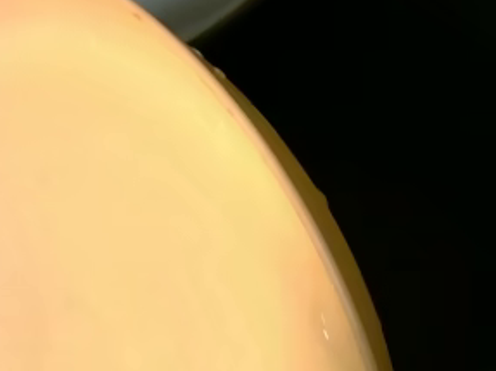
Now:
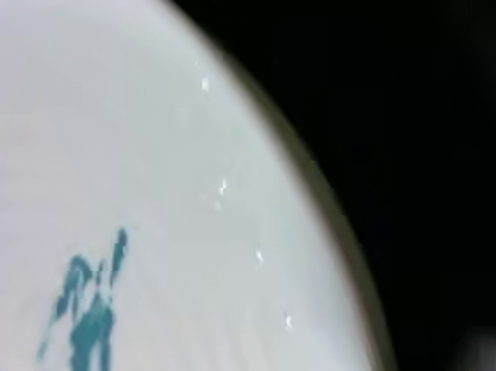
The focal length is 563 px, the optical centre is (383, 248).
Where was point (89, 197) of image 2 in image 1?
out of view
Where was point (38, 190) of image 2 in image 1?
out of view
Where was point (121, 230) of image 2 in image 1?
out of view
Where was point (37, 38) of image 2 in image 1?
out of view
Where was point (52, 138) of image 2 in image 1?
out of view
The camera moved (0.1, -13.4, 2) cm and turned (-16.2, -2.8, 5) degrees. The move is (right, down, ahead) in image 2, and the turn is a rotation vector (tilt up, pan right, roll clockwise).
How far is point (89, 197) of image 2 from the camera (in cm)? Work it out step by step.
In image 1: out of view, so can't triangulate
Depth ≈ 10.9 cm
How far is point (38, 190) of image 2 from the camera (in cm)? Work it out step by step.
In image 1: out of view, so can't triangulate
Depth ≈ 11.2 cm
